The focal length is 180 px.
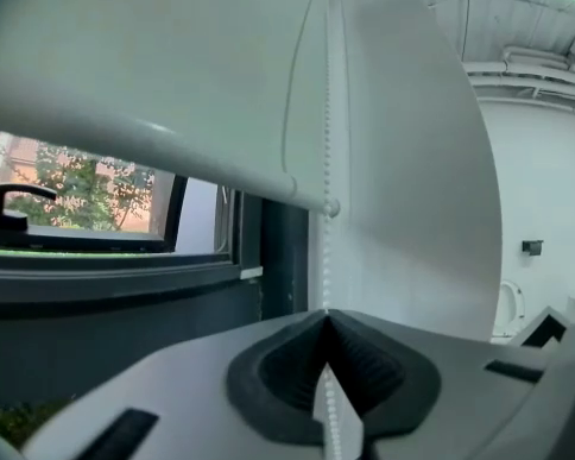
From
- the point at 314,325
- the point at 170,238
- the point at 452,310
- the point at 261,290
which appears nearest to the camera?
the point at 314,325

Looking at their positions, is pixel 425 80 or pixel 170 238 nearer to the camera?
pixel 425 80

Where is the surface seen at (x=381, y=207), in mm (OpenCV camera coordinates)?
(107, -26, 184)

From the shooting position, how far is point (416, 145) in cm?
15.9

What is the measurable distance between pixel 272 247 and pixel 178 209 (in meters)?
0.241

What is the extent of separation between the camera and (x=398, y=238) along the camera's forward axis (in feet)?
0.565

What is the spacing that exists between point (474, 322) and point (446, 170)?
0.171 m

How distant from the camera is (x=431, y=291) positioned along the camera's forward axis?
14.7 centimetres

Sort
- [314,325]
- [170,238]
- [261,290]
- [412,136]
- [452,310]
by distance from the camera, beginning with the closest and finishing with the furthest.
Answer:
[314,325], [452,310], [412,136], [261,290], [170,238]

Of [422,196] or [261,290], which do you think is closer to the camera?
[422,196]

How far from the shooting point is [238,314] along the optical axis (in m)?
0.210

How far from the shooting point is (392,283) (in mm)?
175

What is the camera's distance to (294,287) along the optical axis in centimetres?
21.0

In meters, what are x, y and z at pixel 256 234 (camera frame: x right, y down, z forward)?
(-0.037, 0.006, 0.214)

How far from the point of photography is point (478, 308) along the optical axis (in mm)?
113

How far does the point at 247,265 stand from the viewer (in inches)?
7.98

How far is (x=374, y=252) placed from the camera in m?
0.189

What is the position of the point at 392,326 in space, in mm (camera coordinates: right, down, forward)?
(51, 50, 75)

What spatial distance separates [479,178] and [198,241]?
42.8 centimetres

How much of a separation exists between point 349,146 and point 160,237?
37.6 centimetres

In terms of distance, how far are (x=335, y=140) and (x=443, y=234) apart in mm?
182

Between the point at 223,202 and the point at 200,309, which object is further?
the point at 223,202

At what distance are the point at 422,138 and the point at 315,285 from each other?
0.229m
